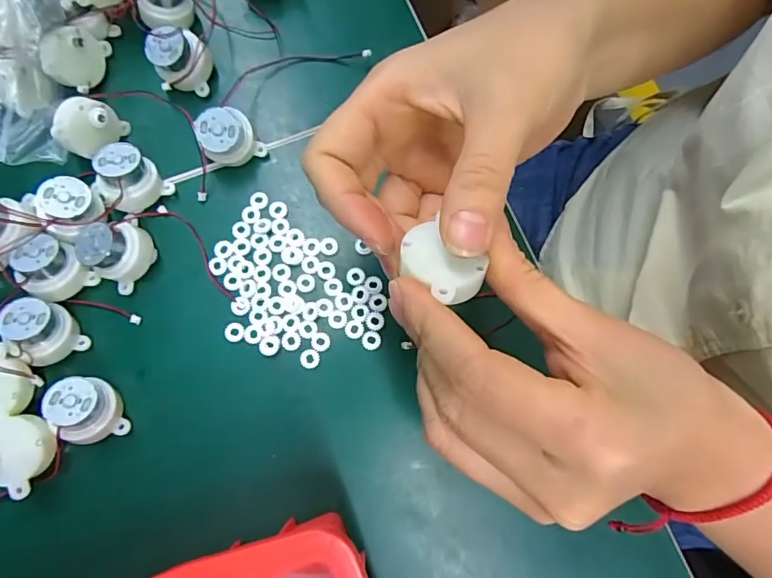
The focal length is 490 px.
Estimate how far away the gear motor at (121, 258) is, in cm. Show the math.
Opposite edges: (85, 226), (146, 273)
True size ~ 4.2 cm
Size in pixels = sqrt((146 - 85)**2 + (273 - 226)**2) = 77 px
Distance from the camera = focal length * true size / size in pixels = 490 * 4.2 / 77 = 26.7 cm
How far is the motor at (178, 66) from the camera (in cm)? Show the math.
Opposite edges: (178, 27), (178, 90)
True size ~ 3.7 cm
Size in pixels = 90 - 27 = 63 px
Distance from the camera = focal length * true size / size in pixels = 490 * 3.7 / 63 = 28.8 cm
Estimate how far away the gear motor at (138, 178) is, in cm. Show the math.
Opposite edges: (99, 150), (151, 205)
True size ~ 4.3 cm
Size in pixels = sqrt((151 - 99)**2 + (205 - 150)**2) = 76 px
Distance from the camera = focal length * true size / size in pixels = 490 * 4.3 / 76 = 27.7 cm
